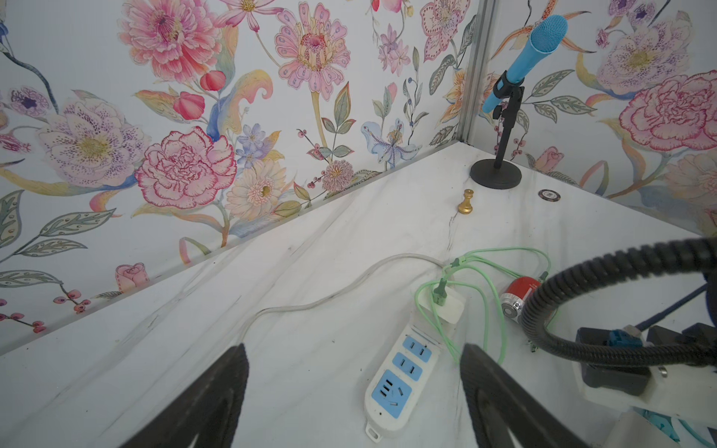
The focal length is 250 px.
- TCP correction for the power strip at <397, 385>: 5 centimeters to the right and 19 centimeters down
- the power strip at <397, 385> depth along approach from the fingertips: 11 centimeters
